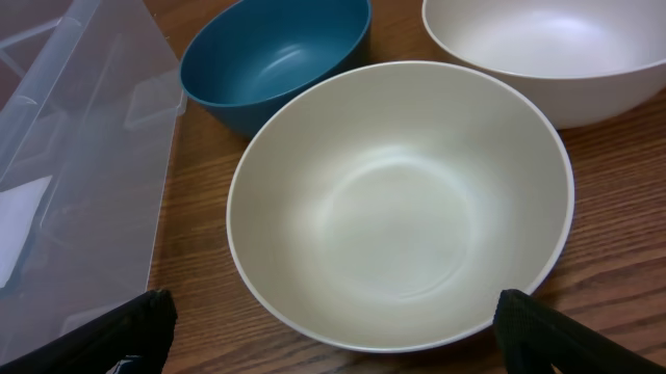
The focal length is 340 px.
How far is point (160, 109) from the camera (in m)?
0.320
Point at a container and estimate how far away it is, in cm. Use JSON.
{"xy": [91, 94], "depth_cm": 22.2}
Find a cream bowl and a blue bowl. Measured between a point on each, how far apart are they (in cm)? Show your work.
Cream bowl: pixel (401, 202), depth: about 23.3 cm
Blue bowl: pixel (276, 45), depth: about 34.8 cm
Offset across the image: about 18.9 cm
Depth offset = 34.8 - 23.3 = 11.5 cm
Total distance = sqrt(offset across the image^2 + depth offset^2) = sqrt(18.9^2 + 11.5^2) = 22.1 cm
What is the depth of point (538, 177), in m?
0.167
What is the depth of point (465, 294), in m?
0.184
